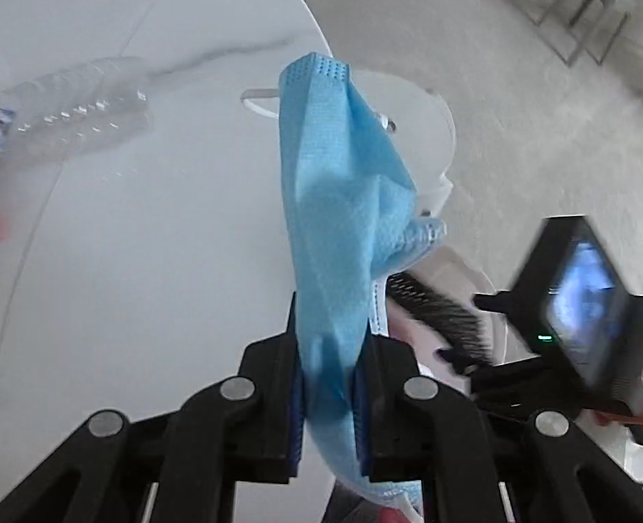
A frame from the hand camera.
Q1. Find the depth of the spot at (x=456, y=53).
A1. About 56.2 inches.

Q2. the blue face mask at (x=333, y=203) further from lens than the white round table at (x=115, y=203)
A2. No.

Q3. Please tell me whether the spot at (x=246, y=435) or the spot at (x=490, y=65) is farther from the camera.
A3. The spot at (x=490, y=65).

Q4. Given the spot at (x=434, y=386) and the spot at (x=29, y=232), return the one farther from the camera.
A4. The spot at (x=29, y=232).

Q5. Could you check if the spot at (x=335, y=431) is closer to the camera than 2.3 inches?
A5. No.

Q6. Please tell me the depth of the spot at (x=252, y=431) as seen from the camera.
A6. About 2.9 inches.

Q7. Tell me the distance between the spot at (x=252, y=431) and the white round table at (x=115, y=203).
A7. About 9.8 inches.

